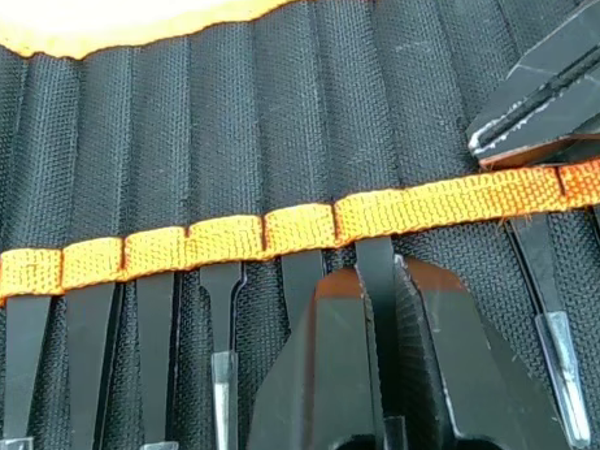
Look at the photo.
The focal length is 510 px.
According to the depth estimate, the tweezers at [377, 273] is 3.8 inches from the camera.
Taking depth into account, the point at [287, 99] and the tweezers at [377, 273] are 1.8 inches apart.
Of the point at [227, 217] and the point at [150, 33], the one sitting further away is the point at [150, 33].
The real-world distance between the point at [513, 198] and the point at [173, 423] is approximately 3.1 inches.
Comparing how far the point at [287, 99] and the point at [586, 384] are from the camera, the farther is the point at [287, 99].
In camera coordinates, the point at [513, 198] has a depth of 3.8 inches.
